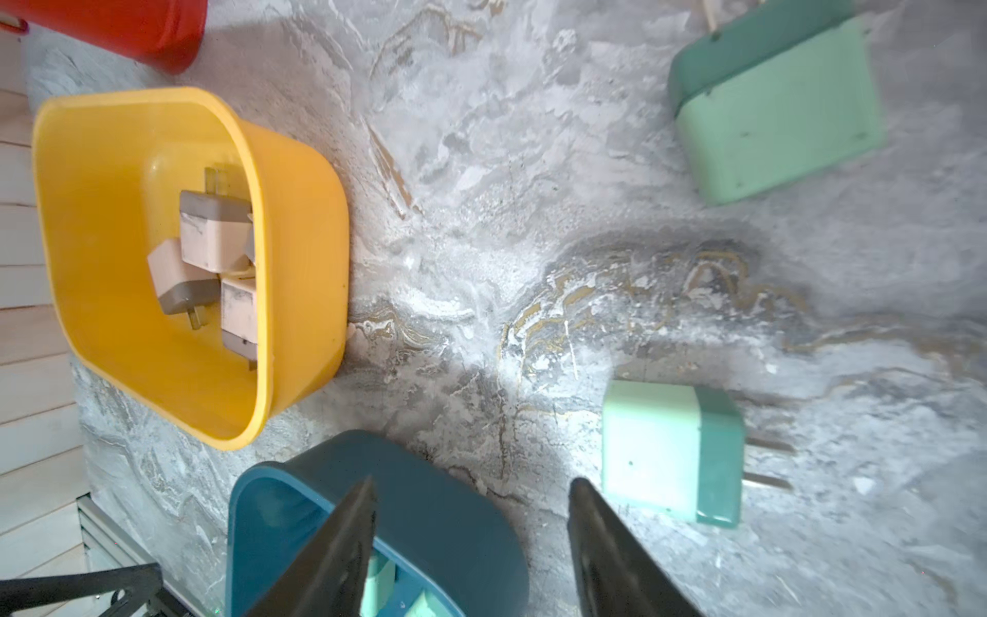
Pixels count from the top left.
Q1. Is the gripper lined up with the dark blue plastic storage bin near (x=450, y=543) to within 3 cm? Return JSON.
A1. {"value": false}

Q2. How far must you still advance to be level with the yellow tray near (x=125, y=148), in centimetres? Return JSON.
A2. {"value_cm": 20.3}

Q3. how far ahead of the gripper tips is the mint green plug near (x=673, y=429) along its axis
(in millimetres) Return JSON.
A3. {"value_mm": 28}

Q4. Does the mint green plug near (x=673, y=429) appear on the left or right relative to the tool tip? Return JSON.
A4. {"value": "right"}

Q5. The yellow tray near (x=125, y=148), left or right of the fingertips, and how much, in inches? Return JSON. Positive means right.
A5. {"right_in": -10.0}

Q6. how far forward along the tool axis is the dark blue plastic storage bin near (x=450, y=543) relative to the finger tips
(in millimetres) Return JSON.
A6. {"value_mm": 29}

